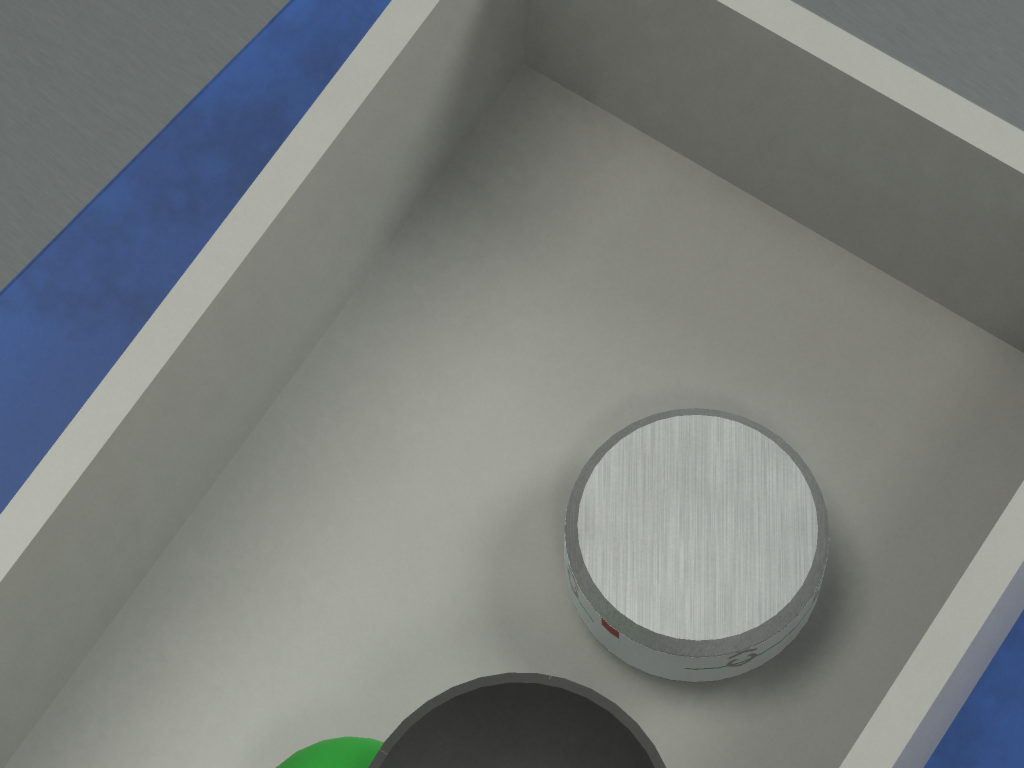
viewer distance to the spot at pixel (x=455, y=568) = 1.130 meters.
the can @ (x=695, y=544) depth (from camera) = 1.095 meters.
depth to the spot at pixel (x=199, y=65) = 2.178 meters.
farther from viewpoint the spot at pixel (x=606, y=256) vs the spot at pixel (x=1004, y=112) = The spot at pixel (x=1004, y=112).
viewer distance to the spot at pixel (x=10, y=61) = 2.180 meters.
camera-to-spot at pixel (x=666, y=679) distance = 1.114 meters.
